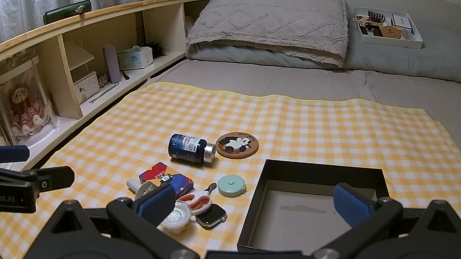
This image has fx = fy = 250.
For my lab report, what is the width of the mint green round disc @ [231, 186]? 5.1cm, roughly.
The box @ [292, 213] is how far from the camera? 38.0cm or so.
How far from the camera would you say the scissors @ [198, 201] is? Its depth is about 39.1cm.
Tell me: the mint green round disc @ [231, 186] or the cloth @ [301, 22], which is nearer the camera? It's the mint green round disc.
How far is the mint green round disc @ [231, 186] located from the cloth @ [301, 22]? That's roughly 77.7cm.
